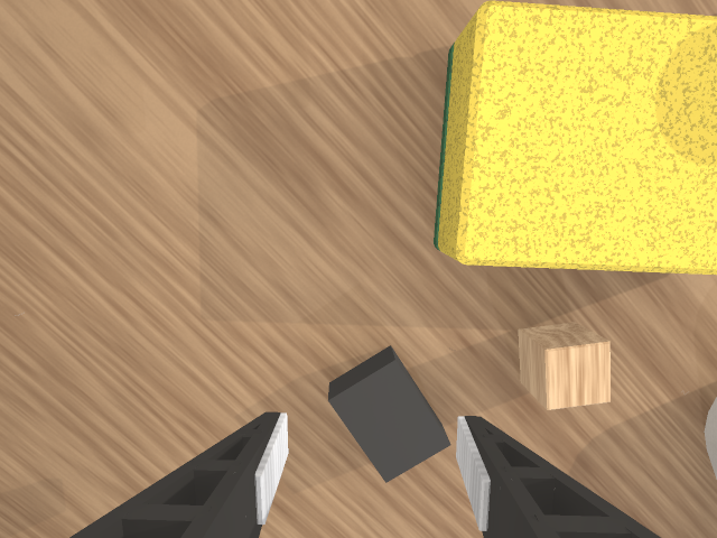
Measured from the camera, the spot at [234, 379] is 6.2 in away.
A string stretched from the spot at [640, 122] to the block at [388, 414] would measure 4.7 in.
The range from the camera to the cube at [565, 365] is 5.4 in.
The image puts the sponge at [580, 140] at a depth of 4.5 in.
The Euclidean distance from the spot at [331, 454] to the sponge at [580, 140] measures 5.6 in.
The estimated depth of the block at [388, 414] from the camera is 5.8 in.
